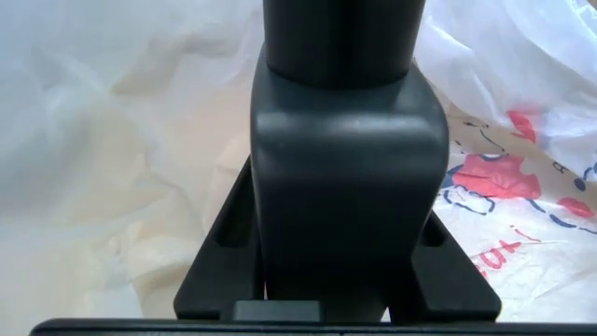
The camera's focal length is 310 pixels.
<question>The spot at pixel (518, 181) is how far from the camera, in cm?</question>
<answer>17.8 cm.</answer>
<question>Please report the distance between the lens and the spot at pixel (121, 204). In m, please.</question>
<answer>0.112 m.</answer>
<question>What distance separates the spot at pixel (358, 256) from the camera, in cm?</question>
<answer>6.9 cm.</answer>
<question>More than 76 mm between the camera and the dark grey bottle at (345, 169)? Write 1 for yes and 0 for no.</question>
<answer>0</answer>
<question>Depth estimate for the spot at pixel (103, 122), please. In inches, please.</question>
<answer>3.8 in.</answer>
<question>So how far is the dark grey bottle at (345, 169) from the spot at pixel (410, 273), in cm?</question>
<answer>4.0 cm.</answer>
